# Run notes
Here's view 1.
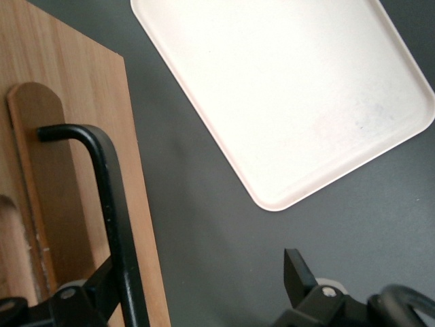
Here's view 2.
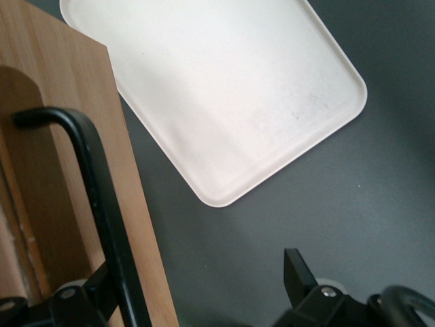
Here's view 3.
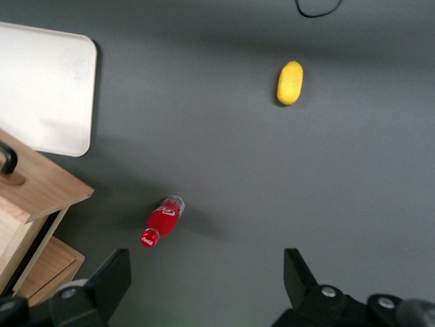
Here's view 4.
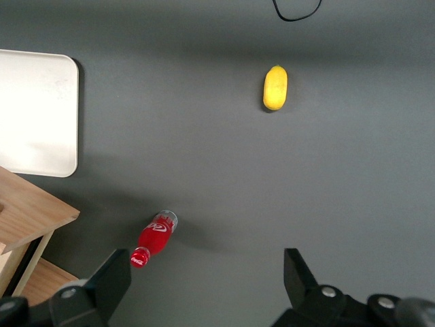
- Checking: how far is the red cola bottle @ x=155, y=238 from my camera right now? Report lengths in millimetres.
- 485 millimetres or so.
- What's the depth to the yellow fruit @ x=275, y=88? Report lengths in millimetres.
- Maybe 518 millimetres.
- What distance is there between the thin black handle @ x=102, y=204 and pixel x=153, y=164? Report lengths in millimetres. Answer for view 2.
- I get 293 millimetres.
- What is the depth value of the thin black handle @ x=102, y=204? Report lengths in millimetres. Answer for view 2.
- 111 millimetres from the camera.
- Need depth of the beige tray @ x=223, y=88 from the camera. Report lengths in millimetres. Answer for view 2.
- About 365 millimetres.
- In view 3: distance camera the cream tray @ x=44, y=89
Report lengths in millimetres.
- 596 millimetres, roughly.
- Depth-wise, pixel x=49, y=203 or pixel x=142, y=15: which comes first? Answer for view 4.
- Pixel x=49, y=203 is closest.
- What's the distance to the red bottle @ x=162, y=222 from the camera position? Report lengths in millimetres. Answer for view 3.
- It's roughly 498 millimetres from the lens.
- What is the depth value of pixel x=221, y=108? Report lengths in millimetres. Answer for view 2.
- 370 millimetres, roughly.
